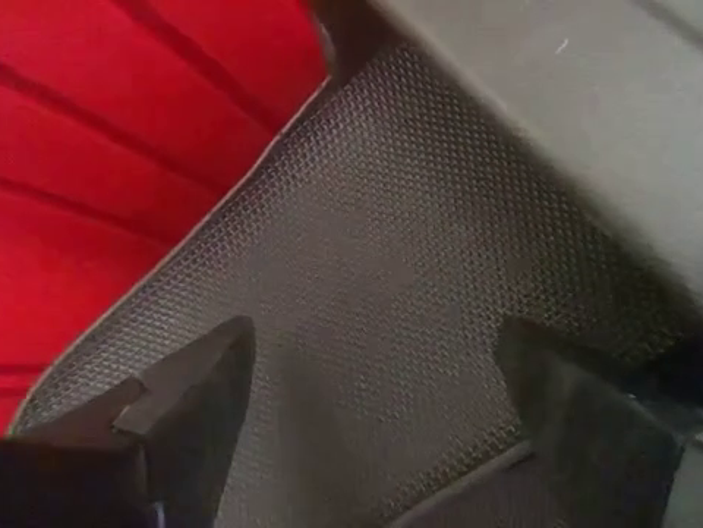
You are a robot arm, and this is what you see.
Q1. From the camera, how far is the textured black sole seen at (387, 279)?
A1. In this image, the depth of the textured black sole seen at (387, 279) is roughly 11.7 cm.

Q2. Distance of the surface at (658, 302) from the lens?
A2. Looking through the camera, the surface at (658, 302) is about 9.8 cm away.

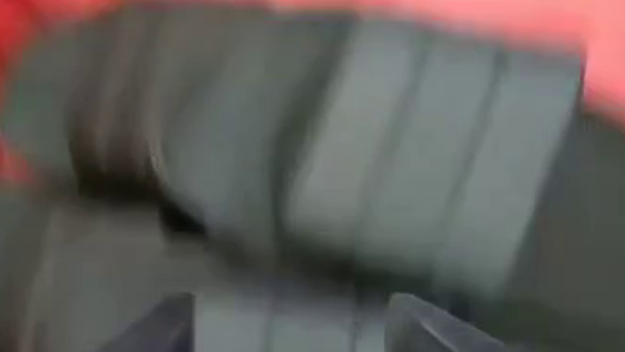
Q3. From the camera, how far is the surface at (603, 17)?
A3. In this image, the depth of the surface at (603, 17) is roughly 32.3 cm.

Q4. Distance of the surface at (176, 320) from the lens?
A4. Looking through the camera, the surface at (176, 320) is about 8.6 cm away.

